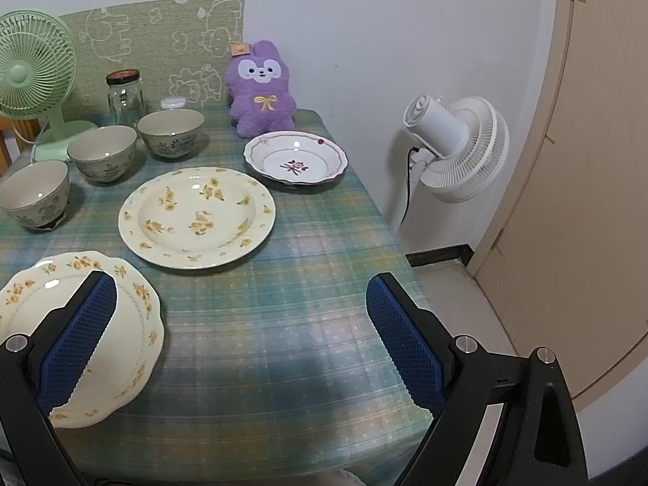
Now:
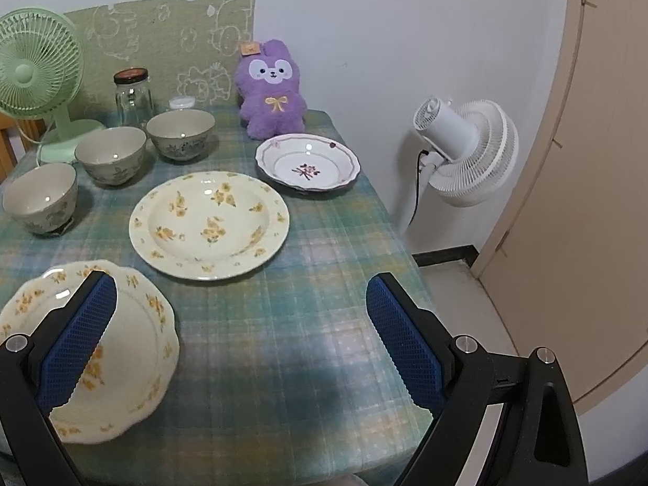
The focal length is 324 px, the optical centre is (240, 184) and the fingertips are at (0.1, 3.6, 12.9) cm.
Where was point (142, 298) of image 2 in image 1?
[130, 287]
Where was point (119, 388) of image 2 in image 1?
[104, 374]
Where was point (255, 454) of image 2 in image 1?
[242, 442]
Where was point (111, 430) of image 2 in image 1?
[95, 415]
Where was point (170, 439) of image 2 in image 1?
[156, 426]
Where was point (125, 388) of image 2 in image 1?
[110, 374]
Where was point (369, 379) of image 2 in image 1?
[358, 368]
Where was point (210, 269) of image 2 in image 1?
[196, 259]
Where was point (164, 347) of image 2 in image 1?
[149, 335]
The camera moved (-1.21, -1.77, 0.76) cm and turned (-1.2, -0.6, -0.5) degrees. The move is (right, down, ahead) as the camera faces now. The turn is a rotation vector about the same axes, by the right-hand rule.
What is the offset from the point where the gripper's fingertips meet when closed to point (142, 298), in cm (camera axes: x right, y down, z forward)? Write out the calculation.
Same point in image 1: (130, 287)
Lens distortion: small
Corrected for the turn = (130, 287) rotated by (1.2, 0.6, 0.5) degrees = (134, 278)
Shift in y = 278 − 298 = -20 px
Pixels from centre = 278 − 184 = 94 px
Depth = (focal length × move down − pixels from centre × move ahead) ÷ shift = (324 × (-1.77) − 94 × 0.76) ÷ (-20) = (-573.48 − 71.44) ÷ (-20) = -644.92 ÷ (-20) = 32.2 cm
Right of the camera ≈ -10.5 cm
Down from the camera ≈ 12.2 cm
Offset = (right, down, depth) − fingertips = (-10.5, 12.2, 32.2) − (0.1, 3.6, 12.9) = (-10.6, 8.6, 19.3) cm
Is that point where the fingertips would close? no
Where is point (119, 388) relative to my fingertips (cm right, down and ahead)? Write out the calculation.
Same point in image 1: (104, 374)
Lens distortion: too large to triangulate
Estimated depth ≈ 24.8 cm
Right of the camera ≈ -11.6 cm
Down from the camera ≈ 19.4 cm
Offset = (right, down, depth) − fingertips = (-11.6, 19.4, 24.8) − (0.1, 3.6, 12.9) = (-11.7, 15.8, 11.9) cm
Is that point where the fingertips would close? no
